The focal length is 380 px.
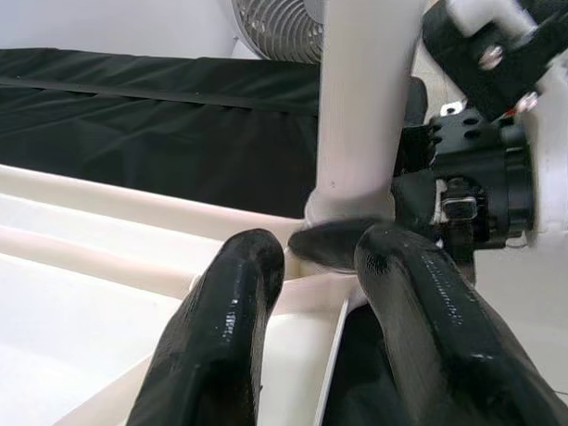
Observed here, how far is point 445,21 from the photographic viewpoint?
4.70 inches

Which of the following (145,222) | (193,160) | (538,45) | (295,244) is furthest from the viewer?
(193,160)

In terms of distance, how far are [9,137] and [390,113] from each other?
0.395 m

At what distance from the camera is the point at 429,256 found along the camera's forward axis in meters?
0.072

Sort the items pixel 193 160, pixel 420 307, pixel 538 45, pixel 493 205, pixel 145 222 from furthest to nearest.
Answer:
1. pixel 193 160
2. pixel 145 222
3. pixel 493 205
4. pixel 538 45
5. pixel 420 307

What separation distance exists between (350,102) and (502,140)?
0.063 meters

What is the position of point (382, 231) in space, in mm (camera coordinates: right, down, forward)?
(24, 4, 91)

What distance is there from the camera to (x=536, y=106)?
0.130 m

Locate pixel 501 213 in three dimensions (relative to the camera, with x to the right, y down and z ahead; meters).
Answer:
(0.087, 0.000, 0.148)

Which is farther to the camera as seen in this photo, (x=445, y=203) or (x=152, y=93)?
(x=152, y=93)

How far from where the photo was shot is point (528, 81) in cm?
12.4

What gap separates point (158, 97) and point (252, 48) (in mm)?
148

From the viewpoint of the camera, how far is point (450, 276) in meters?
0.067

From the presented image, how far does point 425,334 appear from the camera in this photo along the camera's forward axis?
6.2cm

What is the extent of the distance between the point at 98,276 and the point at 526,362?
0.233 meters

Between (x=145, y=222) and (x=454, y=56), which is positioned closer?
(x=454, y=56)

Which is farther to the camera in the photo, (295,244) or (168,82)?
(168,82)

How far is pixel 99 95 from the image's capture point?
43.2 centimetres

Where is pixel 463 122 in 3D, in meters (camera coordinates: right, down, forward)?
(0.080, -0.040, 0.166)

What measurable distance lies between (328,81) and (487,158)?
0.230 ft

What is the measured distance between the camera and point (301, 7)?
0.462 meters

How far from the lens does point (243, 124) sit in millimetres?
363

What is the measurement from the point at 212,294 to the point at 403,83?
0.373ft
